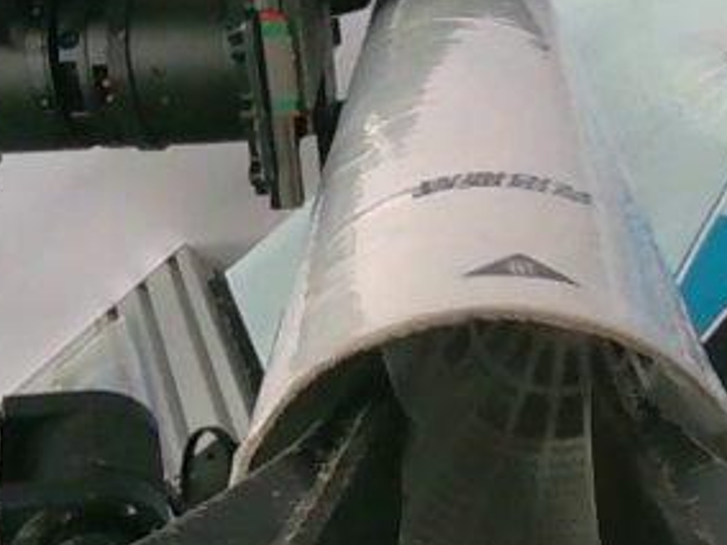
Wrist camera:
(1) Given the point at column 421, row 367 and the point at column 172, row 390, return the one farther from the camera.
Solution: the point at column 172, row 390
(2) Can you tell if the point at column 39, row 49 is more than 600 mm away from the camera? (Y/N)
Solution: N
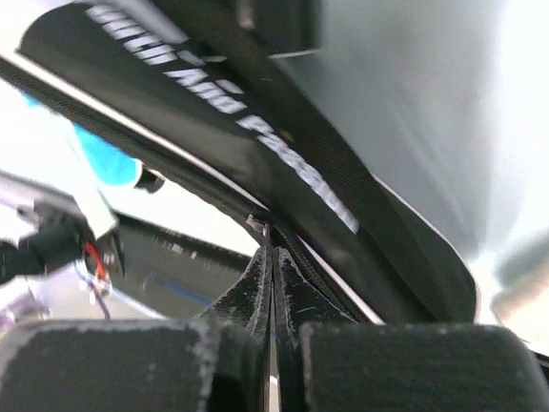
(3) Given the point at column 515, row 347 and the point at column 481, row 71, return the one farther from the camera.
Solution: the point at column 481, row 71
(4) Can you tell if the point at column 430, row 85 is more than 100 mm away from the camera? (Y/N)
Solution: Y
